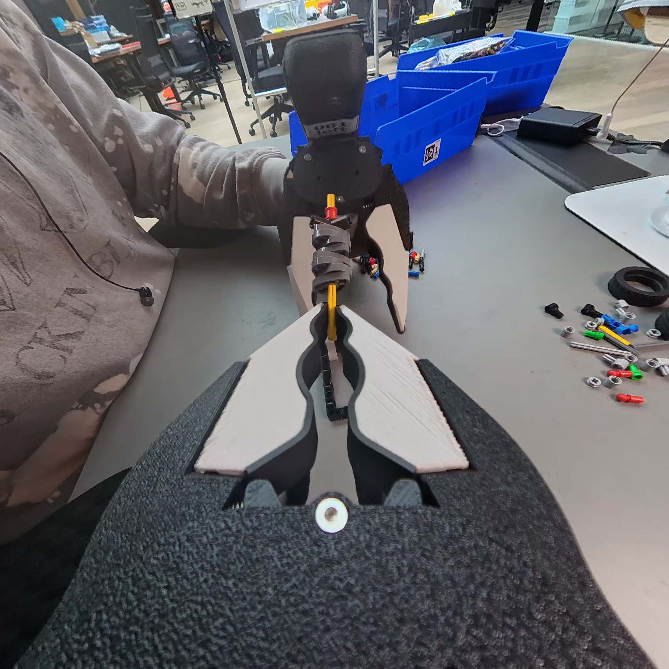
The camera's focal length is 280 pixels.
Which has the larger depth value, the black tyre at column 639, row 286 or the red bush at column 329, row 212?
black tyre

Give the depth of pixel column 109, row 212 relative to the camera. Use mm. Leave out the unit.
318

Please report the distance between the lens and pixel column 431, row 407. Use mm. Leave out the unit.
78

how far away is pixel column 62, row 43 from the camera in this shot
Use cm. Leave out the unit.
222.1

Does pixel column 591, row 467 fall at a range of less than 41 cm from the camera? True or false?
True

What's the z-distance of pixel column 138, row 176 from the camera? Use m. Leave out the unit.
0.359

